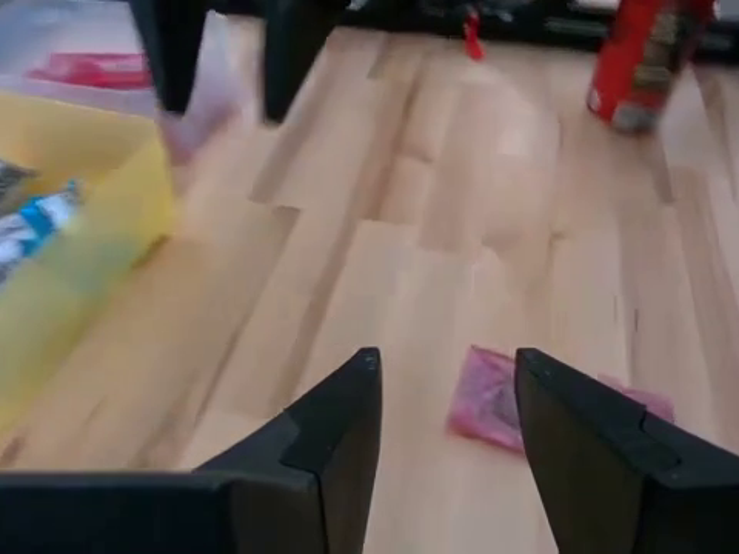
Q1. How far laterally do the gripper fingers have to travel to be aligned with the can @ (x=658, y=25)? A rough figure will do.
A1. right by 0.17 m

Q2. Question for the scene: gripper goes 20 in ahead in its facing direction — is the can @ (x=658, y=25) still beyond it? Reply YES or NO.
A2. NO

